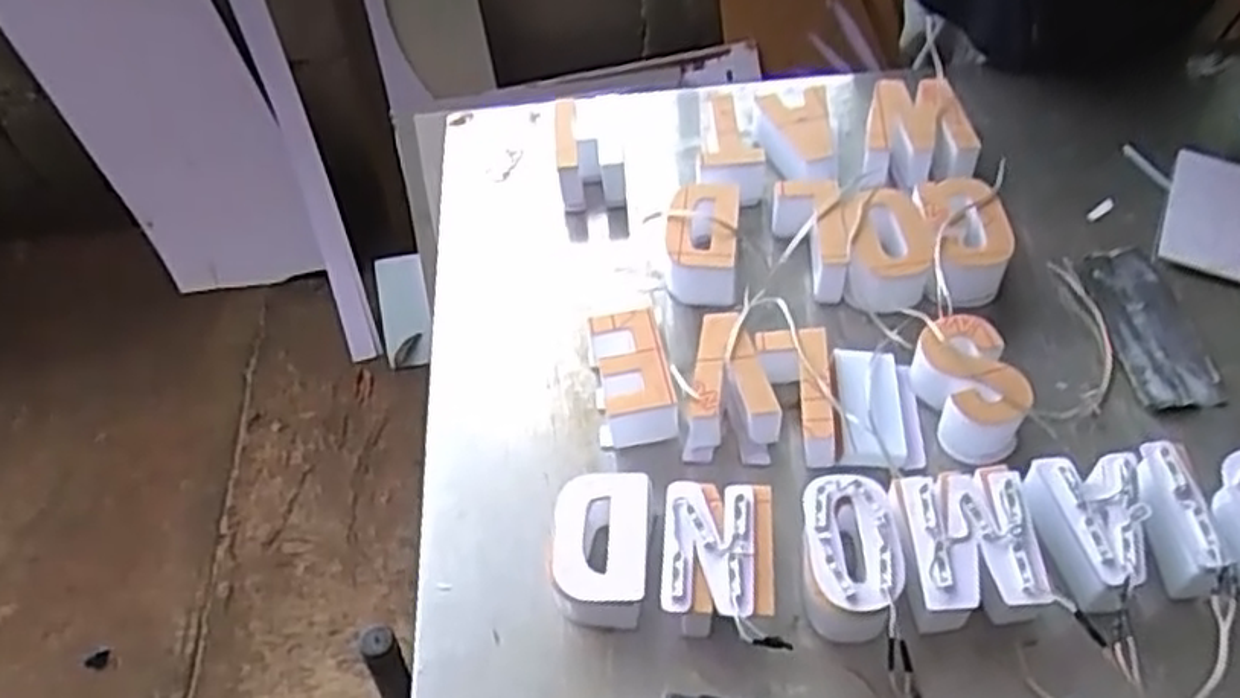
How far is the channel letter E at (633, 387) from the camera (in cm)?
67.6
